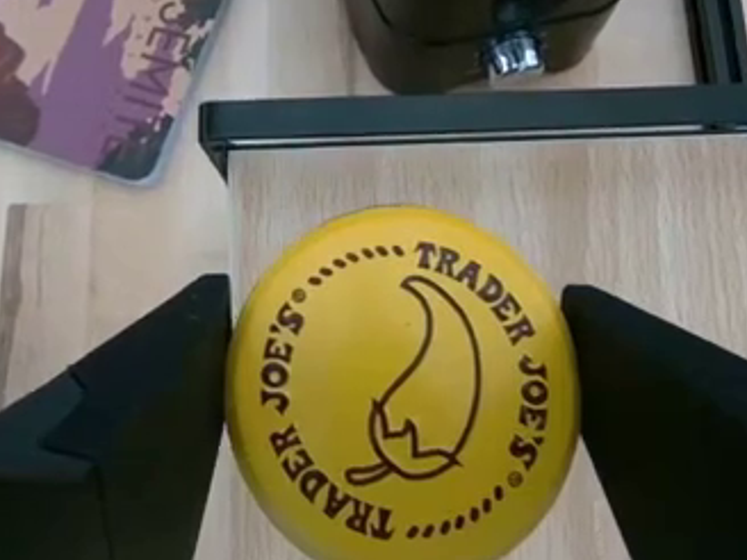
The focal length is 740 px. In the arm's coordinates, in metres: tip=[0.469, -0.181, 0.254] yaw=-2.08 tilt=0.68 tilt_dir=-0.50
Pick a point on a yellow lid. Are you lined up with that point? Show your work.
Yellow lid: at (401, 363)
Going straight down, the gripper lands at: (403, 312)
Error right in the picture ≈ -0.001 m
Error up in the picture ≈ -0.009 m
Picture right, in the arm's axes = (cos(yaw), sin(yaw)) = (cos(-2.08), sin(-2.08)) = (-0.487, -0.873)
Picture up, in the arm's axes = (-sin(yaw), cos(yaw)) = (0.873, -0.487)
Move = error right × picture right + error up × picture up = -0.001 × (-0.487, -0.873) + (-0.009) × (0.873, -0.487) = (-0.007, 0.005) m
New position = tip + move = (0.469, -0.181) + (-0.007, 0.005) = (0.462, -0.176) m
Length of the move = √((-0.007)² + 0.005²) = 0.009 m
Lined up (within 0.02 m)? 0.009 < 0.02, so yes
